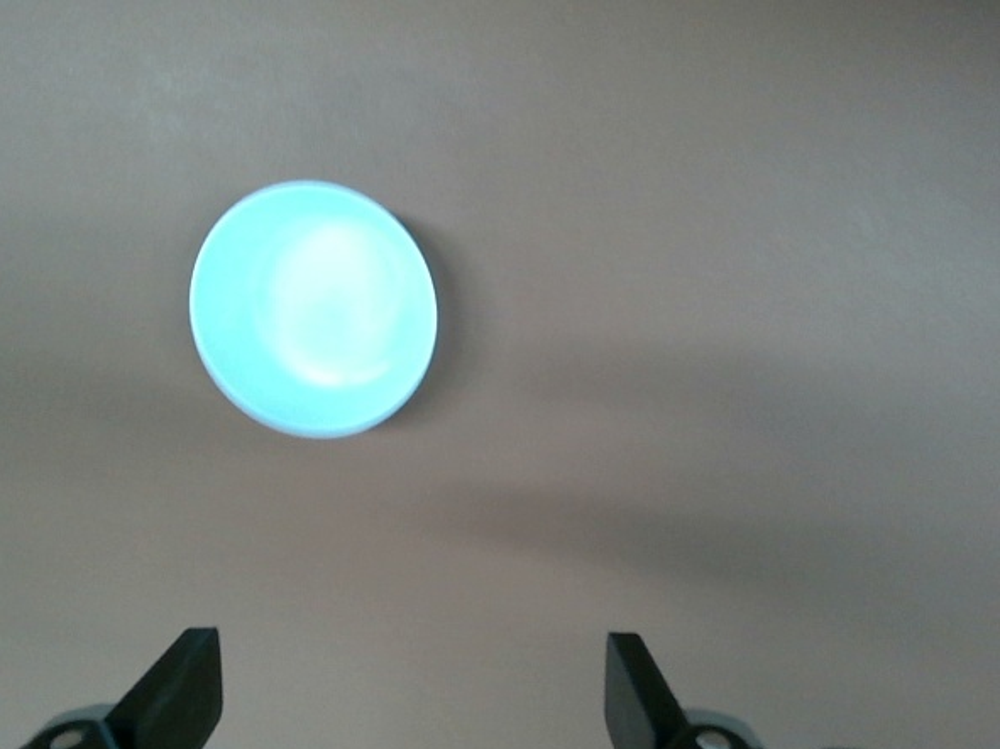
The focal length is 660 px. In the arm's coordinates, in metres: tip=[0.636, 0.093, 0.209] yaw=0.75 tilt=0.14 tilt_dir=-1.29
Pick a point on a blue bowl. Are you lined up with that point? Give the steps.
Blue bowl: at (313, 296)
Spot straight below the gripper: (463, 423)
Error right in the picture: about -0.079 m
Error up in the picture: about 0.072 m
Picture right, in the arm's axes = (cos(yaw), sin(yaw)) = (cos(0.75), sin(0.75)) = (0.732, 0.682)
Picture up, in the arm's axes = (-sin(yaw), cos(yaw)) = (-0.682, 0.732)
Move = error right * picture right + error up * picture up = -0.079 * (0.732, 0.682) + 0.072 * (-0.682, 0.732) = (-0.107, -0.001) m
Goal = tip + move = (0.636, 0.093) + (-0.107, -0.001) = (0.529, 0.092) m
Distance to move = sqrt((-0.107)^2 + (-0.001)^2) = 0.107 m
Lined up (within 0.02 m)? 0.107 >= 0.02, so no
